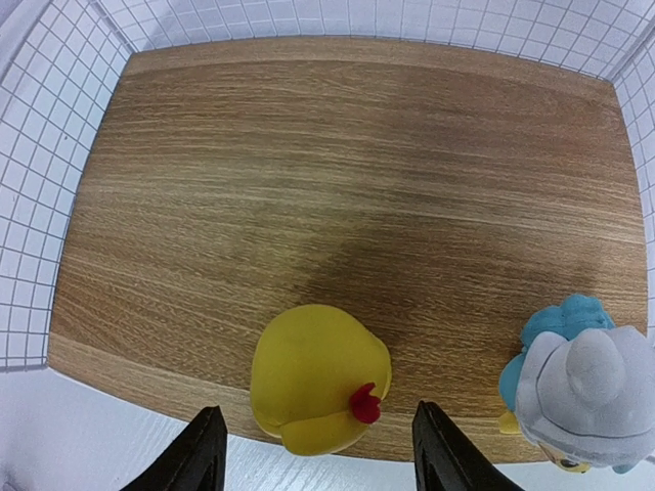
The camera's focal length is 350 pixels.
The camera's distance to the spot at pixel [447, 439] comes out to 0.07 m.
The camera's distance to the spot at pixel [381, 98] comes out to 0.15 m.
The camera's distance to the spot at pixel [274, 299] comes out to 0.13 m.
